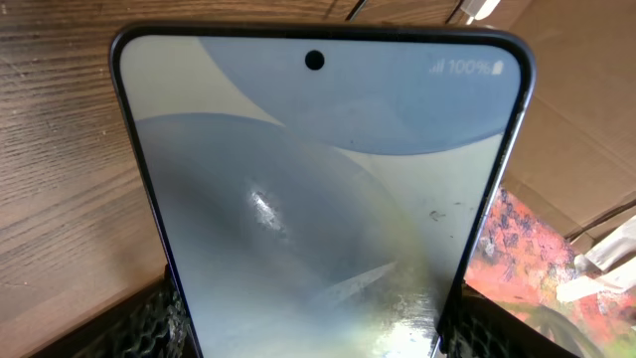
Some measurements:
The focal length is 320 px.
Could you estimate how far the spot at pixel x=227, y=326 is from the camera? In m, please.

0.092 m

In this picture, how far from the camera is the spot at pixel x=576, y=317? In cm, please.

87.8 cm

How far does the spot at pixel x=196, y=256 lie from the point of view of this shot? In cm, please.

7.9 cm

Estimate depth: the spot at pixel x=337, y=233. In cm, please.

7.5 cm

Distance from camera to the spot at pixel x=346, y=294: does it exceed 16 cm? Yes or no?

no

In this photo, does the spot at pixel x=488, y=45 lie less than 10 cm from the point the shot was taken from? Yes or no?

yes

